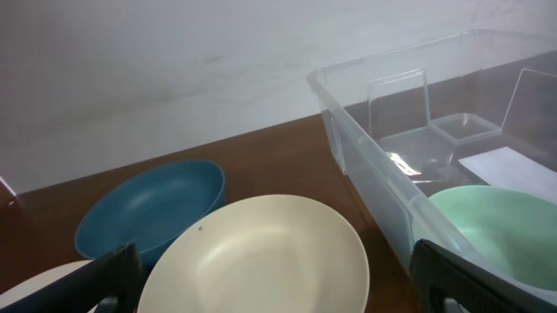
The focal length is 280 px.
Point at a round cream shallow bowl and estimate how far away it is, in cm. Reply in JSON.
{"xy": [270, 257], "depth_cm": 31.2}
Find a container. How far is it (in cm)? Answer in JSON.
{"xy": [438, 107], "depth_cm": 46.6}
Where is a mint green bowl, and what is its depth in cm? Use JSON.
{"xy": [503, 218], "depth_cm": 25.2}
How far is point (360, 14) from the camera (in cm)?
54.3
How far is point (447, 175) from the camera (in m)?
0.360
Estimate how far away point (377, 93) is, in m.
0.441
